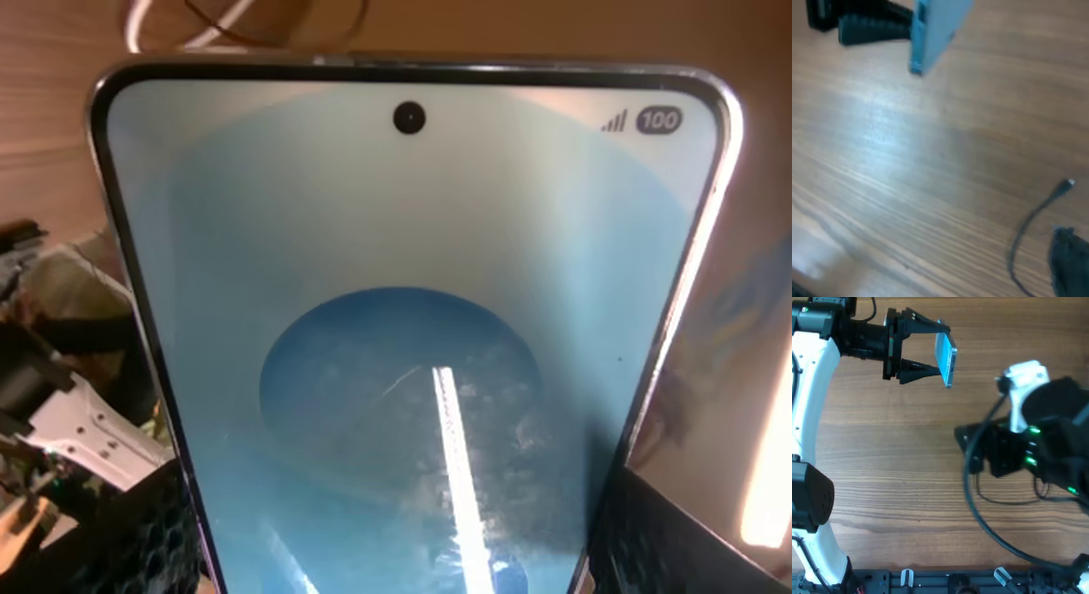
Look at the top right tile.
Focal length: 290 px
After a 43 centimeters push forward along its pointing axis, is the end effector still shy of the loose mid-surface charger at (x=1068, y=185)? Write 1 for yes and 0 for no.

0

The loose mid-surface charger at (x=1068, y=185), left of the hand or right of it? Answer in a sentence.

To bring the tool in line with the loose mid-surface charger at (x=1068, y=185), nudge it right.

